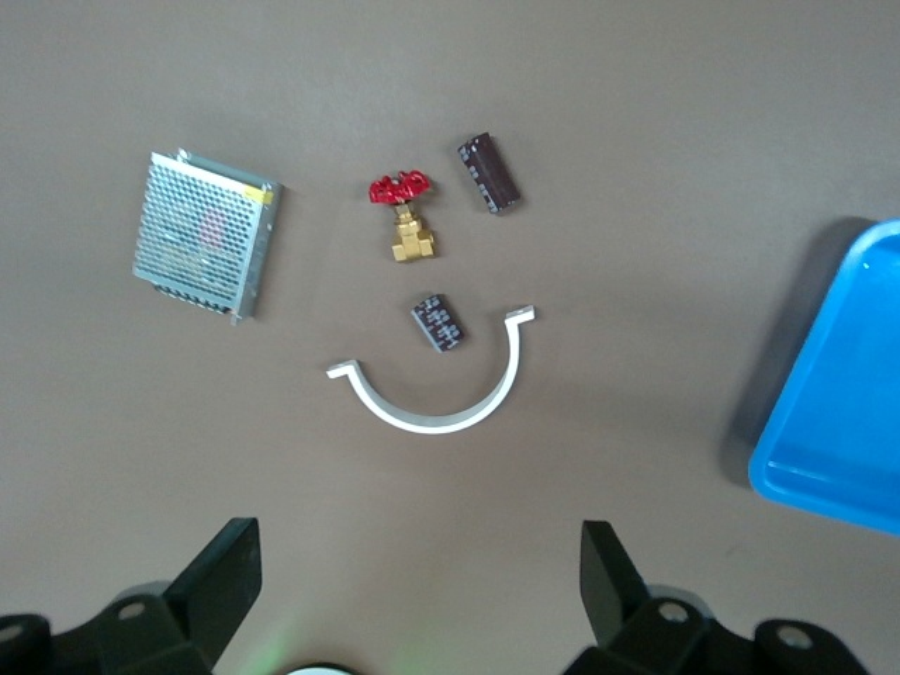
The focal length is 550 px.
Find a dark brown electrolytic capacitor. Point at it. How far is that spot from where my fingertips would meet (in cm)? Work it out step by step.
Where the fingertips would meet: pixel (420, 549), depth ≈ 16.4 cm
Dark brown electrolytic capacitor: pixel (480, 153), depth ≈ 44.6 cm
Ahead = object depth − fingertip depth = 44.6 − 16.4 = 28.2 cm
Right of the fingertips ≈ 3.1 cm
Down from the fingertips ≈ -21.8 cm
Straight-line distance = √(ahead² + right² + down²) = √(28.2² + 3.1² + (-21.8)²) = 35.8 cm
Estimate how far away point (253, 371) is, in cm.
54.3
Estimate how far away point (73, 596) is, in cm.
63.7
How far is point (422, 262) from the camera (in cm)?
50.0
